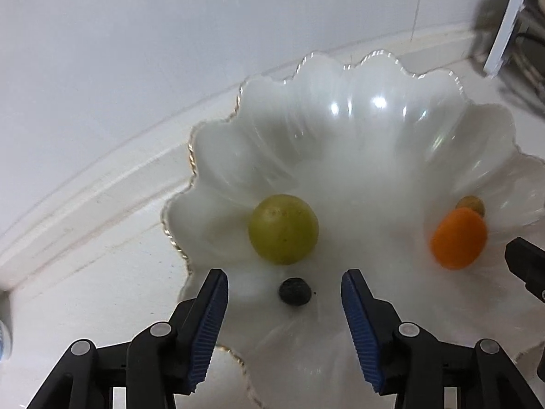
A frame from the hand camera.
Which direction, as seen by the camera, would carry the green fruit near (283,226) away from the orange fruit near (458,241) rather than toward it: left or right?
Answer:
left
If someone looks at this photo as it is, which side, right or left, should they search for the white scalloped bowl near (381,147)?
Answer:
right
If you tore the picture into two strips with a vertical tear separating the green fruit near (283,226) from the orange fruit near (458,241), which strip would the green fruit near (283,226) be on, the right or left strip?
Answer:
left
